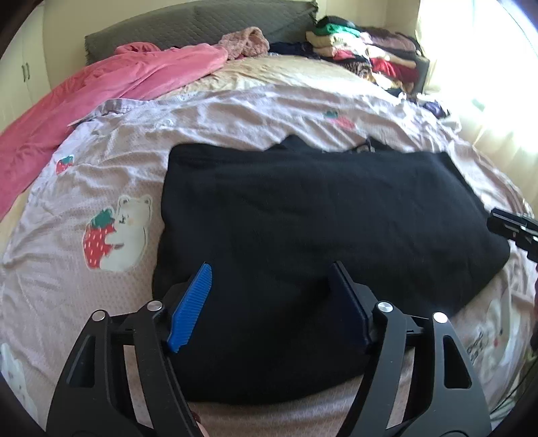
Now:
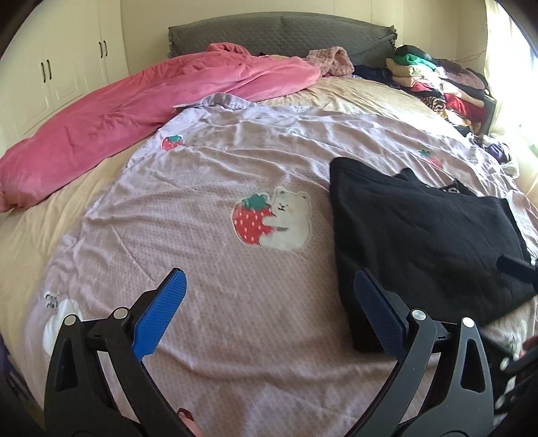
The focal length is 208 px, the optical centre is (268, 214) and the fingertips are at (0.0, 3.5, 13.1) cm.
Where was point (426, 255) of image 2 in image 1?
[292, 255]
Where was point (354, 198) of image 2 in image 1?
[185, 193]
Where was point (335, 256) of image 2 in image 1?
[153, 273]
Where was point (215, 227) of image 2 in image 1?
[70, 255]
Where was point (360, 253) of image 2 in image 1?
[173, 266]
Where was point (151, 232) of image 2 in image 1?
[33, 268]
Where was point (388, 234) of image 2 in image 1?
[229, 234]
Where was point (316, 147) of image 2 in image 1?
[180, 136]
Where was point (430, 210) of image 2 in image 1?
[313, 186]
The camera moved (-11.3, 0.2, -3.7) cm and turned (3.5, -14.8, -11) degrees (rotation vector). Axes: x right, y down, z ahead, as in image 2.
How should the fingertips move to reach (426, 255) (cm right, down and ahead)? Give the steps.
Same point in image 1: (292, 255)
Lens distortion: too large to triangulate
Estimated depth ≈ 16.0 cm
Right of the camera ≈ 15.7 cm
Down from the camera ≈ 4.1 cm
Offset = (right, down, depth) - fingertips = (15.7, 4.1, 16.0) - (0.0, 3.5, 13.1) = (15.7, 0.6, 2.9) cm
Between the fingers? no
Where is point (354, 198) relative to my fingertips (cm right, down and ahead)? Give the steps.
Same point in image 1: (185, 193)
Lens distortion: too large to triangulate
Estimated depth ≈ 21.0 cm
Right of the camera ≈ 9.2 cm
Down from the camera ≈ -1.7 cm
Offset = (right, down, depth) - fingertips = (9.2, -1.7, 21.0) - (0.0, 3.5, 13.1) = (9.2, -5.2, 7.9) cm
Between the fingers? no
